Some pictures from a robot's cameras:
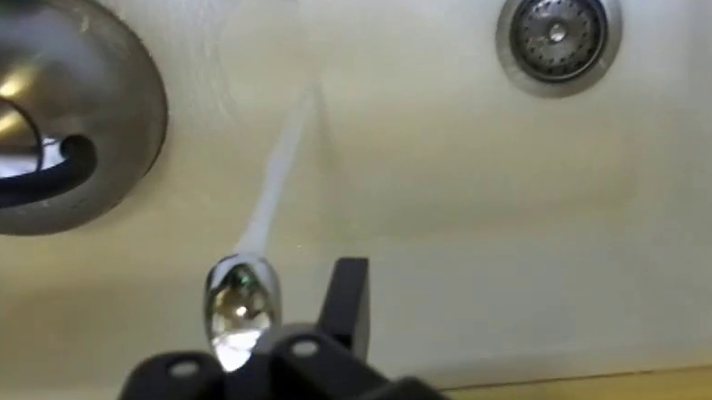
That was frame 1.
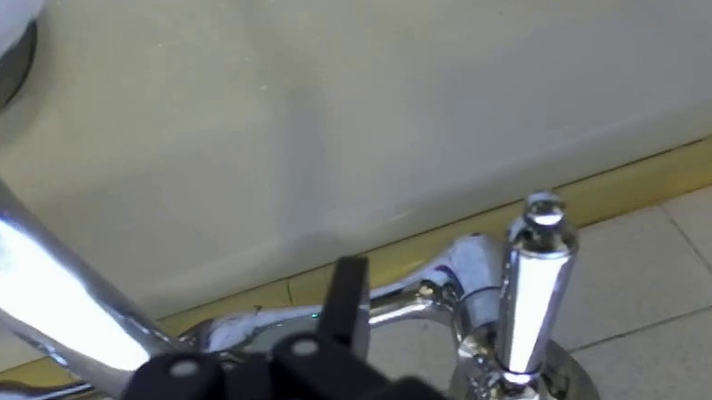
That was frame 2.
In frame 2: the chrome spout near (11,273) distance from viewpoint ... 6.4 inches
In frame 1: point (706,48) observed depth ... 21.2 inches
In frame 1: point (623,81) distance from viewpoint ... 23.1 inches
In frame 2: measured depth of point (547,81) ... 18.1 inches
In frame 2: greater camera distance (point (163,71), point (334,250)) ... point (163,71)
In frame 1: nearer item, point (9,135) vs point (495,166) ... point (9,135)
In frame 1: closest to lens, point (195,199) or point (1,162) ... point (1,162)
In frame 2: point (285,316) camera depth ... 10.5 inches
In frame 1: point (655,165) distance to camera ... 24.0 inches
